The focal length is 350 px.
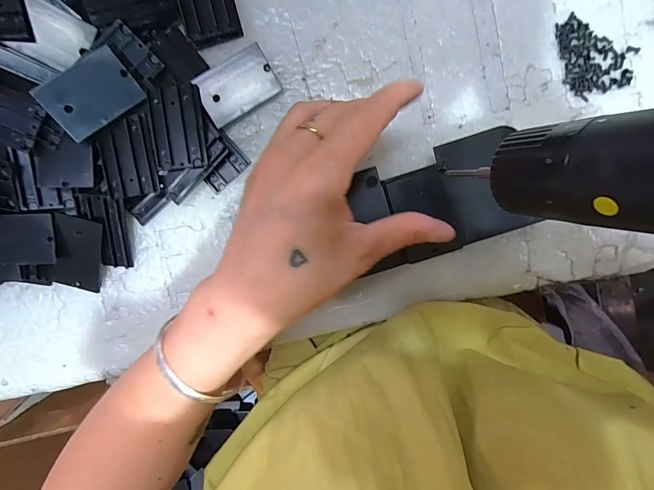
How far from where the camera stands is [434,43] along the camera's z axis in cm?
25.4

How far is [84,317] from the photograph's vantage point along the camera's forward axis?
273 mm

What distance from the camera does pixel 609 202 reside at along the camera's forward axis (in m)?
0.099

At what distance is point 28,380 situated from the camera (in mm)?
282

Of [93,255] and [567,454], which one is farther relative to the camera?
[93,255]

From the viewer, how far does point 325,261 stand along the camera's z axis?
0.165 meters

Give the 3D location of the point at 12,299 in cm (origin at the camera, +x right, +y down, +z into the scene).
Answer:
(-24.6, 4.3, 27.5)

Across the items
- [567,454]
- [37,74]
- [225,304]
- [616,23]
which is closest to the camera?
[567,454]

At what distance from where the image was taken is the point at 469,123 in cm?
25.8

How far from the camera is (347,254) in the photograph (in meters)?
0.172

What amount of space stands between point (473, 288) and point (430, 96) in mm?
148

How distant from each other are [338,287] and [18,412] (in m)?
0.887

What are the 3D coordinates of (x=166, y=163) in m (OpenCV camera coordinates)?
(-0.112, -0.057, 0.246)

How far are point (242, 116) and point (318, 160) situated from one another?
137mm

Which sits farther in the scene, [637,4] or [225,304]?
[637,4]

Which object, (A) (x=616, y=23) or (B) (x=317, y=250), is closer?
(B) (x=317, y=250)

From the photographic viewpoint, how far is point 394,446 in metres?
0.149

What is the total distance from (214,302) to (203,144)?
0.418 ft

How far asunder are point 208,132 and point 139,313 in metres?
0.147

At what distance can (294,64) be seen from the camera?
0.256 metres

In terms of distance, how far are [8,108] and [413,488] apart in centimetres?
31.2

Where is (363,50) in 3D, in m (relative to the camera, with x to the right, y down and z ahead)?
(0.027, -0.141, 0.255)

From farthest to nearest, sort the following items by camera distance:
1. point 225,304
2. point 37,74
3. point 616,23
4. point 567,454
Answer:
point 616,23
point 37,74
point 225,304
point 567,454
